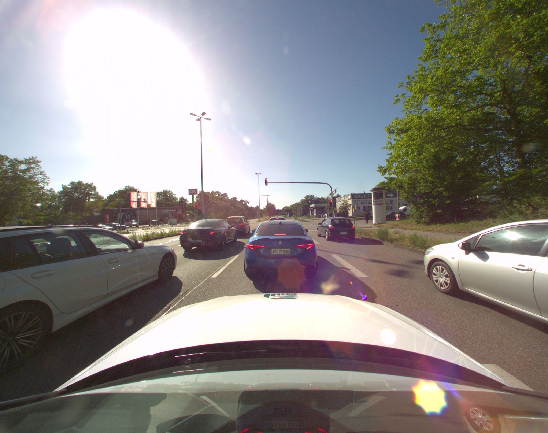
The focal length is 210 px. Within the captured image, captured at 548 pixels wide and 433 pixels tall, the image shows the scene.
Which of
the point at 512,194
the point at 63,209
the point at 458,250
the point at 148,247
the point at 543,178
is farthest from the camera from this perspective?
the point at 63,209

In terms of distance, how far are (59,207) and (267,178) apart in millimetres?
96453

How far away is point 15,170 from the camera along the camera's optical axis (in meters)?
19.9

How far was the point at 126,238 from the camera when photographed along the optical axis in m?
3.92

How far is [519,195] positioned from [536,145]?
3.01 metres

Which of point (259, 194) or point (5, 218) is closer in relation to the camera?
point (5, 218)

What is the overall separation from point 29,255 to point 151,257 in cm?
169

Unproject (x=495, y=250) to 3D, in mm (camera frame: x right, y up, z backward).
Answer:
(3410, -544, -3219)

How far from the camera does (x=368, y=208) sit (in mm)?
54878

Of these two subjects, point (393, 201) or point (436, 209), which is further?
point (393, 201)

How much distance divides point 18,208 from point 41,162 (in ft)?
18.0

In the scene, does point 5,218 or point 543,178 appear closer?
point 543,178

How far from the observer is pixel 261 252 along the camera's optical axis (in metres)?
4.71

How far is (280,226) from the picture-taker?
5070 millimetres

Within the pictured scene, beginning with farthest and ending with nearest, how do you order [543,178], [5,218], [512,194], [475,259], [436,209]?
[5,218]
[436,209]
[512,194]
[543,178]
[475,259]

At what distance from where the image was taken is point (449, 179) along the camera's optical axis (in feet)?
44.4

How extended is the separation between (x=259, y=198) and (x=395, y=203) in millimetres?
37656

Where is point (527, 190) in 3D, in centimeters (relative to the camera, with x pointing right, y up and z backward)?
(1181, 114, -969)

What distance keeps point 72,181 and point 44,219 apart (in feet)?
65.3

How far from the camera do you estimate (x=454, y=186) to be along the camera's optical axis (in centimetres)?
1307

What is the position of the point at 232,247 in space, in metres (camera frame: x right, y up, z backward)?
(-2.24, -1.58, -10.14)

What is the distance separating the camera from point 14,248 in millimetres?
2331

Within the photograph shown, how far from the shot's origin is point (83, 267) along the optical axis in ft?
9.40
